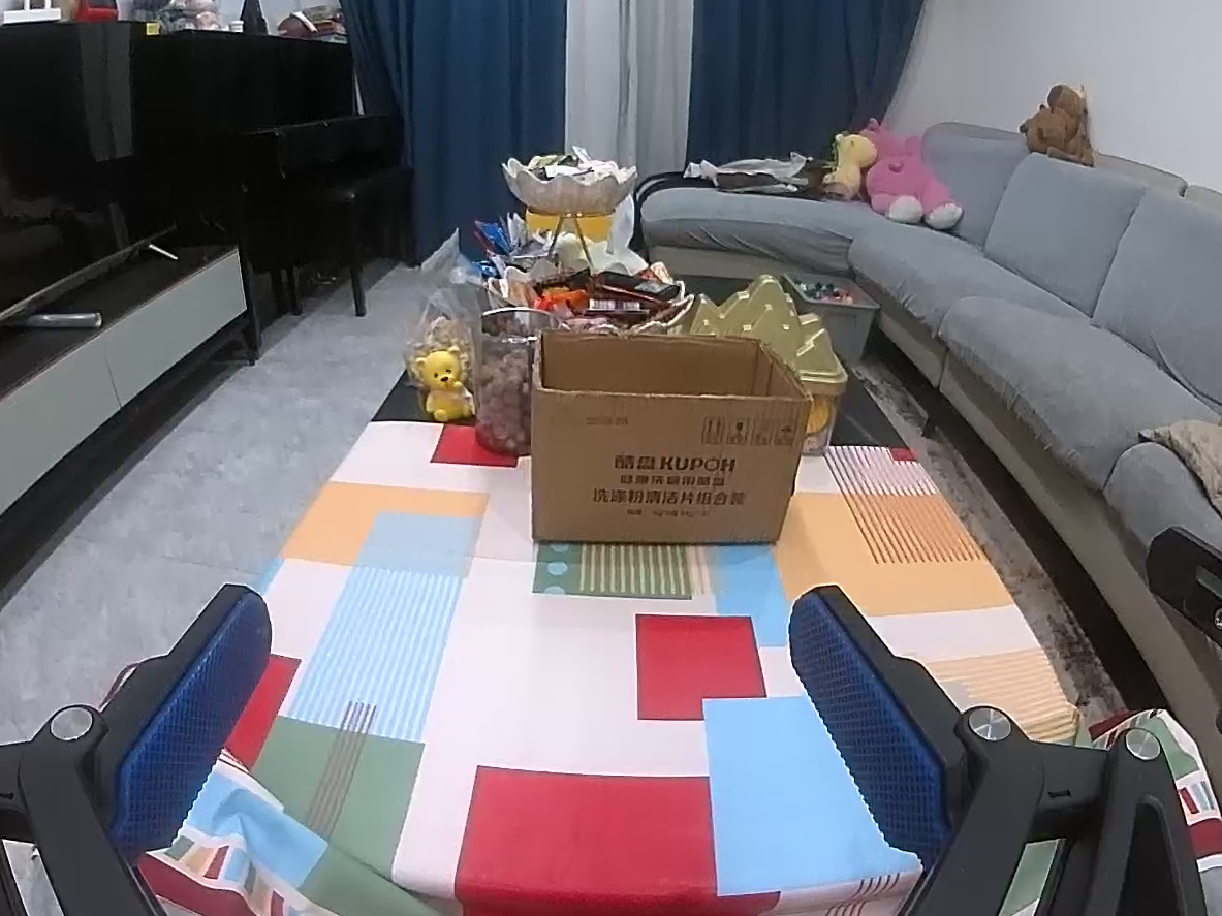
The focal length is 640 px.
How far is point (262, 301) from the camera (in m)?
2.208
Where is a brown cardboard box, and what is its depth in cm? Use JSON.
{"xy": [654, 437], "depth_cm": 51.0}
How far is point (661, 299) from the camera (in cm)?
82.6
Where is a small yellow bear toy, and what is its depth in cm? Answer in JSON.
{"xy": [447, 400], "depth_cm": 77.0}
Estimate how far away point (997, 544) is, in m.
1.091
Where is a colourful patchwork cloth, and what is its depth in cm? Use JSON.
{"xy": [523, 791], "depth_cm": 35.0}
